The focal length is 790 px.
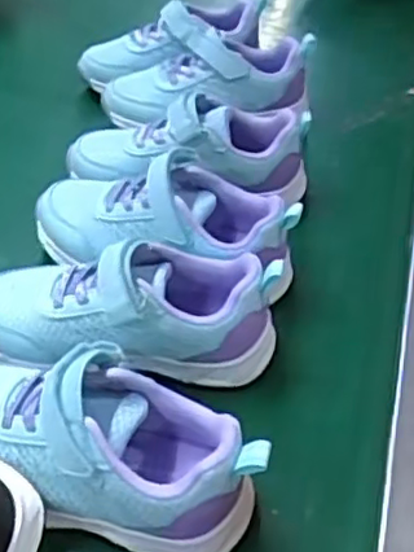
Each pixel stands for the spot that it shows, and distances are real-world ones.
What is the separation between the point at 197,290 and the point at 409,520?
18.4cm

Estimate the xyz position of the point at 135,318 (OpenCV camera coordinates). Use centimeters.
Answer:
(-3.9, 2.3, 43.3)

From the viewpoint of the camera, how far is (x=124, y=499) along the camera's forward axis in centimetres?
37.1

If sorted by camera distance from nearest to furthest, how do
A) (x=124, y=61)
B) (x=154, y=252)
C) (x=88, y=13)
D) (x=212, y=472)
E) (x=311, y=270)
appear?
(x=212, y=472), (x=154, y=252), (x=311, y=270), (x=124, y=61), (x=88, y=13)

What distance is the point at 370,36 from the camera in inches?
37.55

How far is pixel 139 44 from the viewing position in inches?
28.80

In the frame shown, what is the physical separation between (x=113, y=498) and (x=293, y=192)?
1.060 feet

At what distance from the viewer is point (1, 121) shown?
0.68 meters

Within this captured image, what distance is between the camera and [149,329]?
0.45m

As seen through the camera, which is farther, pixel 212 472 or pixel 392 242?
pixel 392 242

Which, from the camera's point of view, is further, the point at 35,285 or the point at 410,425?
the point at 35,285

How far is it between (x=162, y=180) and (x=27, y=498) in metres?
0.21

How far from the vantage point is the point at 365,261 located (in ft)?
1.85

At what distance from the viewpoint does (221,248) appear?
498mm

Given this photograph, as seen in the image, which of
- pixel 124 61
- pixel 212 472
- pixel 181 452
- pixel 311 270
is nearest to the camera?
pixel 212 472

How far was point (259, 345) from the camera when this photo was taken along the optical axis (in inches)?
18.65

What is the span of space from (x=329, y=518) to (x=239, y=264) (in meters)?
0.15

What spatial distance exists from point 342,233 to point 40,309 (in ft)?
0.77

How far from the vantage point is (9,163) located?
2.052 ft

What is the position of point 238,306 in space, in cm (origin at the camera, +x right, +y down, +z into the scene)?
(1.8, 1.7, 44.9)

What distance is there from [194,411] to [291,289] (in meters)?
0.16

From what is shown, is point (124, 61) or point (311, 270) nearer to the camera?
point (311, 270)

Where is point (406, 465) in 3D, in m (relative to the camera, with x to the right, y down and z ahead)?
(0.100, 0.094, 0.406)
